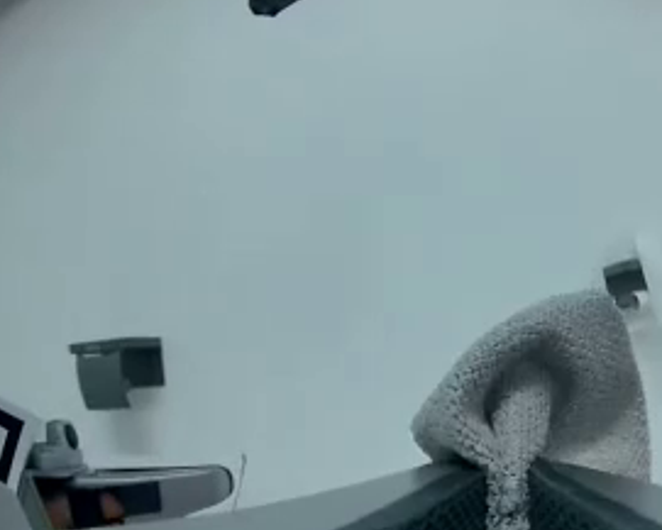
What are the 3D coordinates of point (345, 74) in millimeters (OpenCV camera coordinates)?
(9, -477, 922)

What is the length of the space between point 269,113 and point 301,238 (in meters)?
0.34

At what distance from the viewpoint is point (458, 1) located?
35.65 inches

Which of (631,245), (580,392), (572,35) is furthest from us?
(572,35)

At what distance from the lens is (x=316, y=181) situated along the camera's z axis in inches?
34.40

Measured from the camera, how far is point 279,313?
0.83m

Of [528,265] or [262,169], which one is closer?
[528,265]

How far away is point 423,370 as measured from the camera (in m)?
0.73

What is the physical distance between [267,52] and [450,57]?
487 millimetres

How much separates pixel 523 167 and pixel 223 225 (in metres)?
0.70

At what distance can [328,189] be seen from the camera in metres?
0.86

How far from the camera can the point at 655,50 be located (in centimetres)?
72.8

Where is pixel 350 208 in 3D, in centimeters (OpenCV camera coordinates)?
(4.0, -12.3, 84.1)

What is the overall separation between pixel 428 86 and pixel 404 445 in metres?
0.83

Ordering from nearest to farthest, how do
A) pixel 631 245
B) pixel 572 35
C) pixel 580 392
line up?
pixel 580 392, pixel 631 245, pixel 572 35

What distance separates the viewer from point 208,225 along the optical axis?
0.92 m

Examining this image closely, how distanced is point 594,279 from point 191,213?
946 millimetres

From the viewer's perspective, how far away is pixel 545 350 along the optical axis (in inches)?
3.58

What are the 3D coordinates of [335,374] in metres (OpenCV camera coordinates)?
(0.002, 0.224, 0.778)

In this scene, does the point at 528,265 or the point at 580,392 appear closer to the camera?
the point at 580,392

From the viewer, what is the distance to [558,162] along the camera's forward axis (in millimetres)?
742

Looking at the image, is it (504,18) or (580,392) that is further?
(504,18)

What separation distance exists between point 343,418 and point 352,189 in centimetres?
49.0
